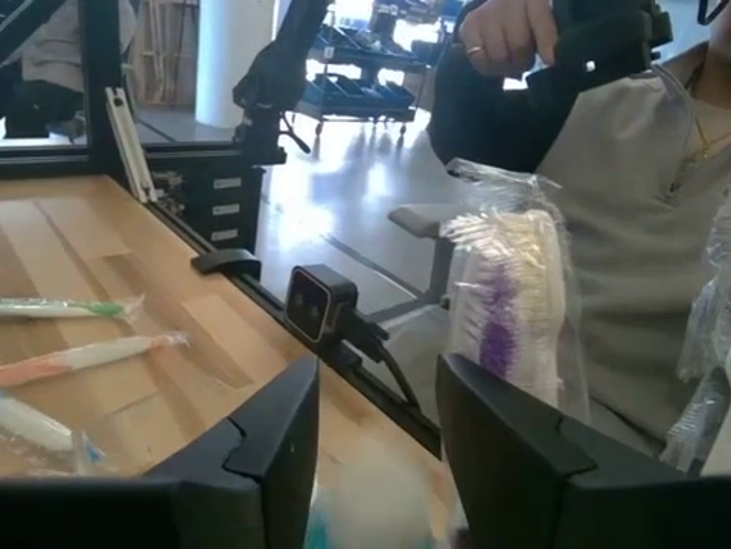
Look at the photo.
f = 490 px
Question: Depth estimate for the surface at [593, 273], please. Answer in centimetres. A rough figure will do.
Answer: 68 centimetres

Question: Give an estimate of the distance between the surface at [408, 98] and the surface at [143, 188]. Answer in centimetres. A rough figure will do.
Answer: 509 centimetres

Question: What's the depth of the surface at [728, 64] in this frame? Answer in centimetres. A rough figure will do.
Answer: 60 centimetres

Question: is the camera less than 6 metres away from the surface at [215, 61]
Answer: yes

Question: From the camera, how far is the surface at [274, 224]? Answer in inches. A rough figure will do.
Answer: 112 inches

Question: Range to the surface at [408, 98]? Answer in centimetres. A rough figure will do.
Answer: 528 centimetres

